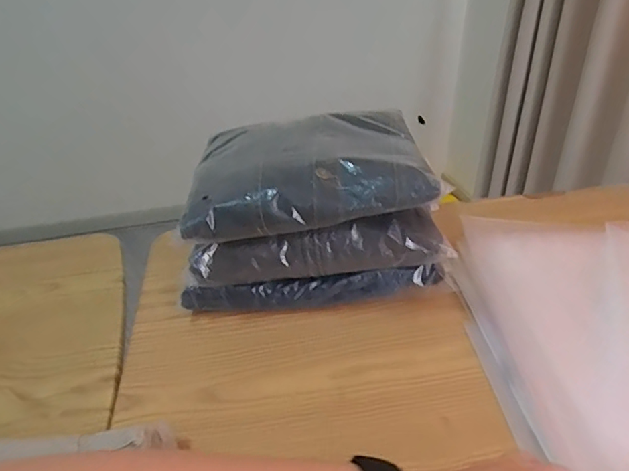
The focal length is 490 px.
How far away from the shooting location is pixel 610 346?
1.607ft

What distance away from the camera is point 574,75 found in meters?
1.257

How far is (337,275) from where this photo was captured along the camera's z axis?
570 millimetres

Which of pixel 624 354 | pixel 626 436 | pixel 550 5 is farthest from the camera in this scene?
pixel 550 5

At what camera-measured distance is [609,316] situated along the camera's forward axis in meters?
0.515

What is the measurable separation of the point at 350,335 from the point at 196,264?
18.6cm

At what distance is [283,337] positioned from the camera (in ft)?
1.787

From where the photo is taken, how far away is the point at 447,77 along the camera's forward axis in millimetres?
2108

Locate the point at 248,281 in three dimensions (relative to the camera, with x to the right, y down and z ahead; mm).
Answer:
(-76, 52, 559)

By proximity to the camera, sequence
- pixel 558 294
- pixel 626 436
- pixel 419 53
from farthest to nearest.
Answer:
pixel 419 53
pixel 558 294
pixel 626 436

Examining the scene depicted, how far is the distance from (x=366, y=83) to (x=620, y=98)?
109.3 centimetres

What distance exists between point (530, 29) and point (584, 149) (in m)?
0.394

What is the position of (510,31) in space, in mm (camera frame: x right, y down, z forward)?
(578, -604, 1417)

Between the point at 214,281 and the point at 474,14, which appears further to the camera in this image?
the point at 474,14

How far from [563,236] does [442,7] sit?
1.578 m

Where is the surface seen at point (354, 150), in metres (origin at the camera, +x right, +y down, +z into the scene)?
(0.044, -0.092, 0.528)

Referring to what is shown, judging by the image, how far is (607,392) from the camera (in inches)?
17.89

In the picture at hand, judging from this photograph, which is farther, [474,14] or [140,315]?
[474,14]

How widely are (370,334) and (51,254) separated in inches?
18.78

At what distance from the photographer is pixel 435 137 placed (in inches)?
89.17

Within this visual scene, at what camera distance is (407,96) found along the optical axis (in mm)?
2093

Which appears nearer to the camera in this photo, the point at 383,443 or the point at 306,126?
the point at 383,443

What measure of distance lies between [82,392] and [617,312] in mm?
569
